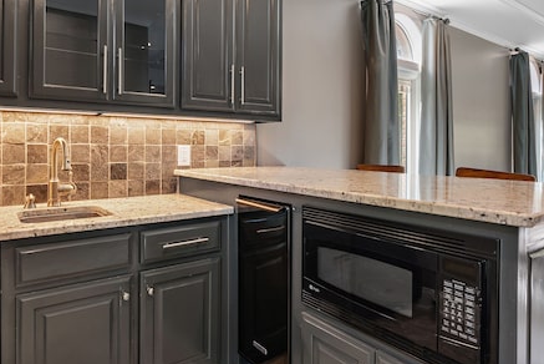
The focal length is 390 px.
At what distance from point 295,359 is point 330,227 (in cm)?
61

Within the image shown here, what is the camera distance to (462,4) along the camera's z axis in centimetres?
400

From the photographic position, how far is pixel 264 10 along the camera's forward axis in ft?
7.98

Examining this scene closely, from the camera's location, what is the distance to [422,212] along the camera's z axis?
1.18 meters

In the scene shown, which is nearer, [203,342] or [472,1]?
[203,342]

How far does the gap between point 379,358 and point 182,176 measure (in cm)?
157

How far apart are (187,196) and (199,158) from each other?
33 cm

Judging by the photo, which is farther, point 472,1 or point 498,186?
point 472,1

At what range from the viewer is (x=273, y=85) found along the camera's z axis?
2508 millimetres

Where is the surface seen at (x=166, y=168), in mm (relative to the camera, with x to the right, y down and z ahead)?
(-673, -85, 2451)

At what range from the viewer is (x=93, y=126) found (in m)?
2.15

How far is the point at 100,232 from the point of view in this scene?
5.33 ft

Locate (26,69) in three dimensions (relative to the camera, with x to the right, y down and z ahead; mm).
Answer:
(-1083, -497, 1652)

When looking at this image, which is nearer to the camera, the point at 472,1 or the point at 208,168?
the point at 208,168

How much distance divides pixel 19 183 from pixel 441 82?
3.87 m

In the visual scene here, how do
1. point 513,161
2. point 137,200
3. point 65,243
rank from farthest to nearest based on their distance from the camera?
1. point 513,161
2. point 137,200
3. point 65,243

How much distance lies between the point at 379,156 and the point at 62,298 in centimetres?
264

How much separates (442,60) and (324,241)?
11.1ft

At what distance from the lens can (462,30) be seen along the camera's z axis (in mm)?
4676

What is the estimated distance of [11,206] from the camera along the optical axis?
1914 mm

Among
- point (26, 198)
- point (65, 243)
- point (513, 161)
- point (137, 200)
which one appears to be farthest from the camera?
point (513, 161)

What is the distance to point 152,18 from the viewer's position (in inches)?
78.9

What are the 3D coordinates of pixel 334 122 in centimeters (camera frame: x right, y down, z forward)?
(52, -51, 336)
